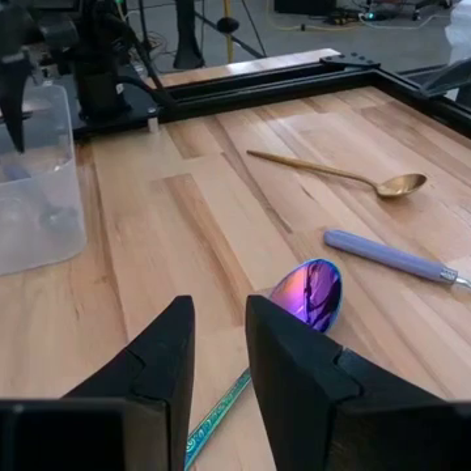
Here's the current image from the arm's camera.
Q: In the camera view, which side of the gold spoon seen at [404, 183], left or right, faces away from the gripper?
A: right
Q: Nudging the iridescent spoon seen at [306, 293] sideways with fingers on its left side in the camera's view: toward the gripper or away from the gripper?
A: away from the gripper
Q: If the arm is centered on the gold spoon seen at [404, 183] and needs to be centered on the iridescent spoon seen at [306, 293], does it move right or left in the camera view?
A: left
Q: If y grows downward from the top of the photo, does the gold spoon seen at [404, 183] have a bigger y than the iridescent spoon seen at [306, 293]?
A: no
